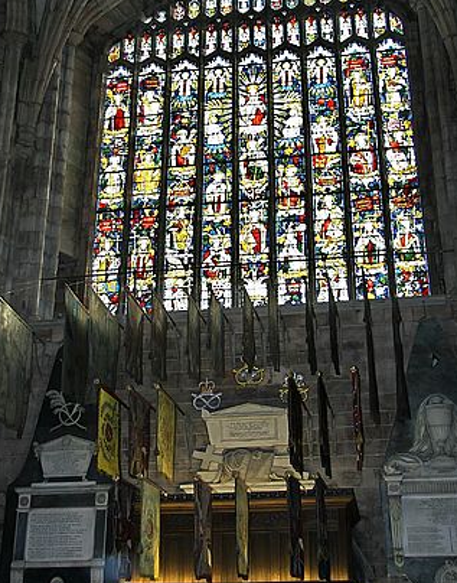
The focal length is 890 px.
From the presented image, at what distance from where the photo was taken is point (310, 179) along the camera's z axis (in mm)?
16482

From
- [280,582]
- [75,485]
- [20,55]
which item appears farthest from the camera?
[20,55]

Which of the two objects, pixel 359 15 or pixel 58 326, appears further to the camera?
pixel 359 15

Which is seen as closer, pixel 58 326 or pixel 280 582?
pixel 280 582

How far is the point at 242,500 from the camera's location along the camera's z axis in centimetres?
1153

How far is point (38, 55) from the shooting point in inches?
647

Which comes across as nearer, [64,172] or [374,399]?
[374,399]

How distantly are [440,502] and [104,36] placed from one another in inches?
482

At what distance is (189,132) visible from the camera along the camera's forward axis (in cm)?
1760

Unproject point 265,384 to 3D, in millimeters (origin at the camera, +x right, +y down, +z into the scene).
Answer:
(578, 1424, 13769)

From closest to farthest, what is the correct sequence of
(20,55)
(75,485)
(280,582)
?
(280,582) < (75,485) < (20,55)

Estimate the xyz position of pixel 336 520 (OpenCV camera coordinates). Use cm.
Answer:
(144, 303, 1197)

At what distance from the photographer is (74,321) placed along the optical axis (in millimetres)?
11782

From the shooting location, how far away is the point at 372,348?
1224 cm

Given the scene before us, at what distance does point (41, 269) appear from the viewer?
1541 cm

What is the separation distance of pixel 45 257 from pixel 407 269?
6354 millimetres

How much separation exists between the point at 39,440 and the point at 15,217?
13.3 feet

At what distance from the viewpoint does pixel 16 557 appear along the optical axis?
1317 centimetres

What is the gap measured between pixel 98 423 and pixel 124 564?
7.88 ft

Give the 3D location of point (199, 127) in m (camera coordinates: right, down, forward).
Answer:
(-0.57, -3.23, 17.52)

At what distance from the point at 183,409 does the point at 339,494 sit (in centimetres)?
299

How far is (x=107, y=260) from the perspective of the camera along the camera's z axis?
55.1ft

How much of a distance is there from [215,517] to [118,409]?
6.57 feet
